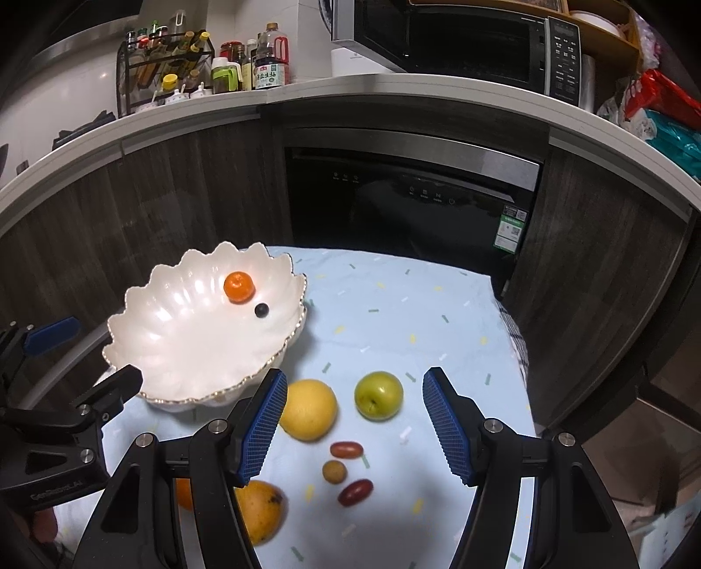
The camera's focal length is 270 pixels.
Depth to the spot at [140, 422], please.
8.7 in

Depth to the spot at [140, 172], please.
14.4 in

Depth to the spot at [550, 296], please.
16.4 in

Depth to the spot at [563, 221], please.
13.2 in

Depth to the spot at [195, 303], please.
14.5 in

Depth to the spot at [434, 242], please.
20.5 in

